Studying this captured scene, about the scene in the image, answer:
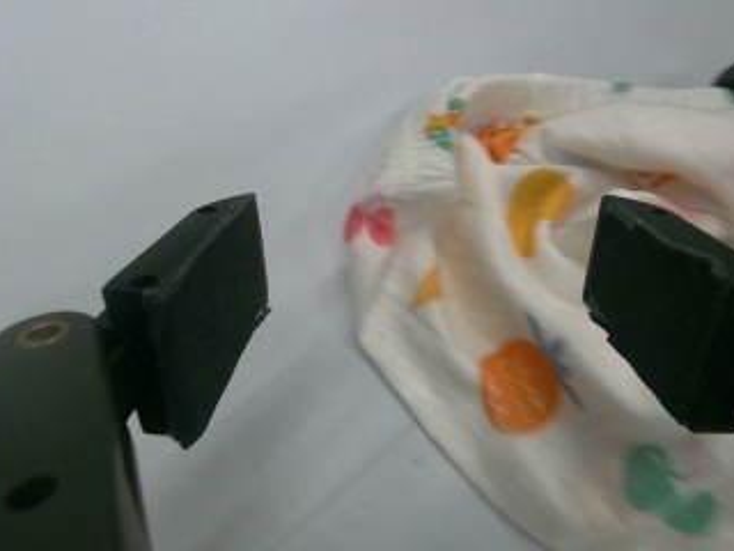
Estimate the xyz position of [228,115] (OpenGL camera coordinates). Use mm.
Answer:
(-50, 58, -184)

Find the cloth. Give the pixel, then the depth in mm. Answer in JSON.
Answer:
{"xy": [547, 285], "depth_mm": 140}

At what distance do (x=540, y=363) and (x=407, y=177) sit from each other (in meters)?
0.064

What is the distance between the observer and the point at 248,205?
10.3cm

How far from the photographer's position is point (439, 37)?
22.2cm

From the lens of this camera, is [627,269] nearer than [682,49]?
Yes

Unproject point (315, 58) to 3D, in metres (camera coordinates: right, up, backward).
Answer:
(-0.021, 0.089, -0.204)

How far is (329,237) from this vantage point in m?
0.167

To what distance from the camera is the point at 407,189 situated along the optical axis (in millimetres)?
140

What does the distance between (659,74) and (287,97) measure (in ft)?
0.590

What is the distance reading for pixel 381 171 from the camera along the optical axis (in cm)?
14.5

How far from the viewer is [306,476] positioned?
0.132m

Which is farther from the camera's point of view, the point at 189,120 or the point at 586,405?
the point at 189,120

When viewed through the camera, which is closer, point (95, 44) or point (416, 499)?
point (416, 499)

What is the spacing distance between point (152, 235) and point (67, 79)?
74 millimetres

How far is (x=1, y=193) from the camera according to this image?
0.517 feet

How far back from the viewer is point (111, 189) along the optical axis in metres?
0.163

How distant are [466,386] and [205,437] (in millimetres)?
74
